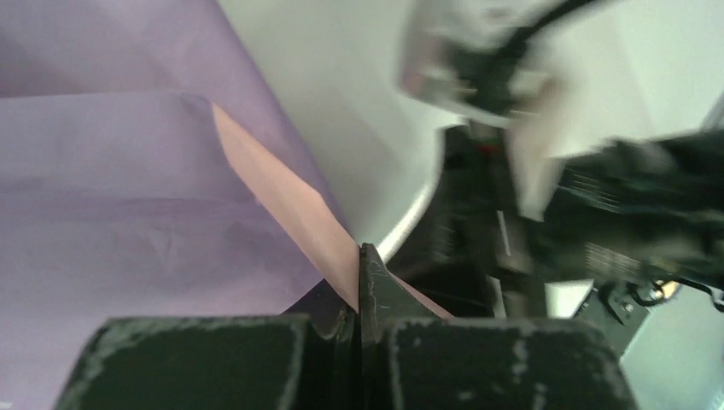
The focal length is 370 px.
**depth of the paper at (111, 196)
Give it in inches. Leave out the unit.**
6.9

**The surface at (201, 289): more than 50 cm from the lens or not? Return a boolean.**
false

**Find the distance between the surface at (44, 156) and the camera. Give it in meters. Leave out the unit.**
0.160

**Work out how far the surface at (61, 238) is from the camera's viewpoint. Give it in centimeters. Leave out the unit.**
17.4

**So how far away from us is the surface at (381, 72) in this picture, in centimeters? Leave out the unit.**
22.4

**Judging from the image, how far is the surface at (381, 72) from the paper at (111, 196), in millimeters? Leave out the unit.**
161

